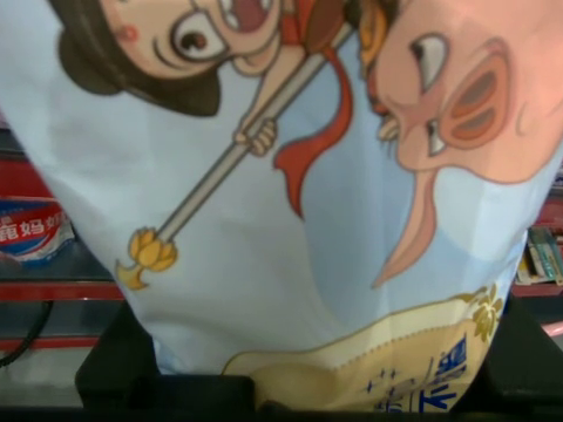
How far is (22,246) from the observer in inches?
24.75

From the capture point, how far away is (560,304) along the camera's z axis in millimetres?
1069

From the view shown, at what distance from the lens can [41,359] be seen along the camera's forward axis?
3.248 feet

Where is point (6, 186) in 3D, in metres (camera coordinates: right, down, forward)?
(-0.249, -0.022, 0.342)

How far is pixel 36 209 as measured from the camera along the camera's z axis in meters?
0.587

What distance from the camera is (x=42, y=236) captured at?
0.635 m

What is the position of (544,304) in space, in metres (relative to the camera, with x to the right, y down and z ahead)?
(0.720, 0.256, 1.065)

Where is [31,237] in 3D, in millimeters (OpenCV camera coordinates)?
(-411, 43, 621)

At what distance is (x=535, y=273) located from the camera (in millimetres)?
934

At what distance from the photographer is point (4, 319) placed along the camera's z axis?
3.135ft

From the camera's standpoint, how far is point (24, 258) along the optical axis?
0.652 metres

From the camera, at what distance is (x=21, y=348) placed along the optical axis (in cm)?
95.4
